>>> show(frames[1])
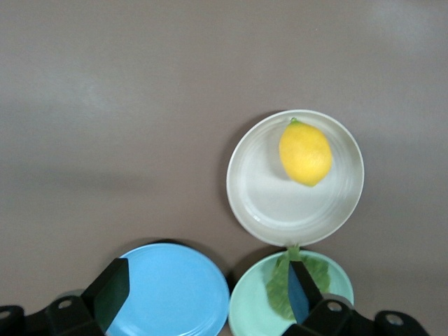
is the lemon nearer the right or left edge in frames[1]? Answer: right
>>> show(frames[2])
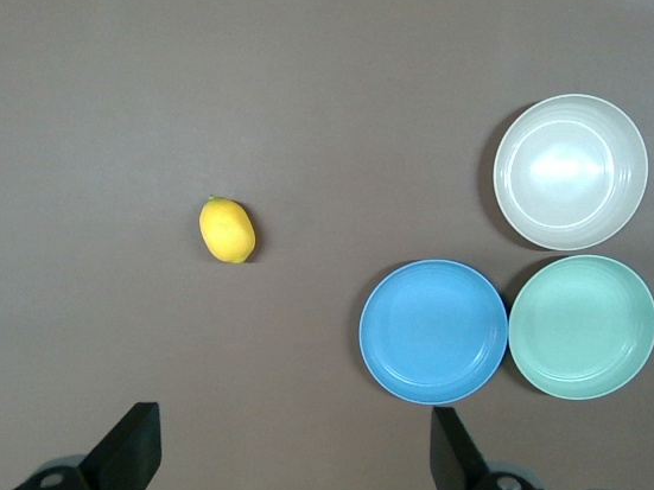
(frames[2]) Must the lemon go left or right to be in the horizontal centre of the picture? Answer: right
